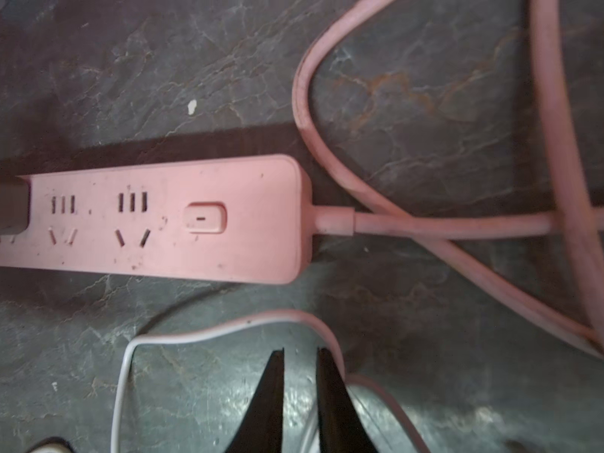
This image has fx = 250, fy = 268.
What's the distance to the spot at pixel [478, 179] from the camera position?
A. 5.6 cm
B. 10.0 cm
B
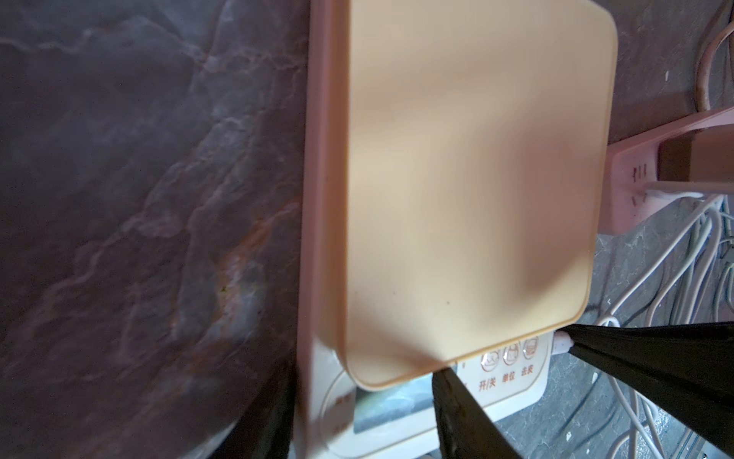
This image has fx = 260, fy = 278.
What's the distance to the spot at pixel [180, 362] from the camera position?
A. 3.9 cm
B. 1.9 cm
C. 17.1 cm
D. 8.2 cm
D
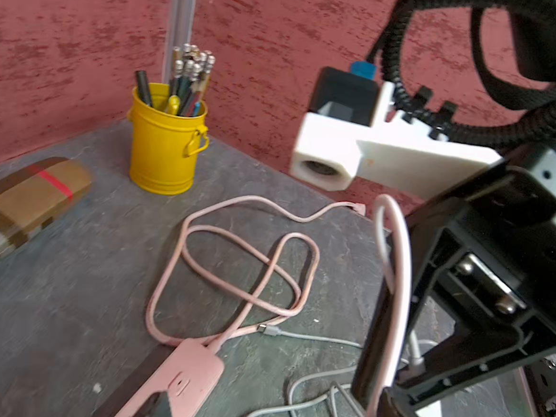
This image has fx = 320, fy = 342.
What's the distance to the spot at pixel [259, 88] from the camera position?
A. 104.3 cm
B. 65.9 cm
B
